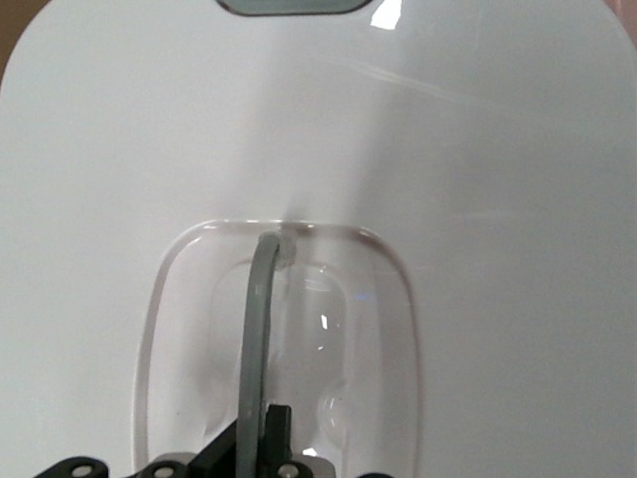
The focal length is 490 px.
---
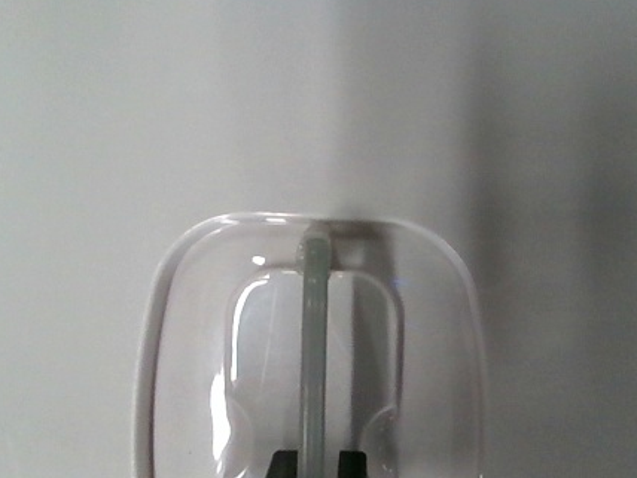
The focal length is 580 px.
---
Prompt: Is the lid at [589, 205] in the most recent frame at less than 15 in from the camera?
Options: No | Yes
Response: Yes

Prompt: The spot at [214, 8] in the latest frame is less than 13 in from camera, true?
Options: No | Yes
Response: Yes

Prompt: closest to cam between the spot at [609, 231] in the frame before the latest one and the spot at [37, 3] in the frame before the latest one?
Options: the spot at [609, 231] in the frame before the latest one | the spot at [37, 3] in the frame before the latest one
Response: the spot at [609, 231] in the frame before the latest one

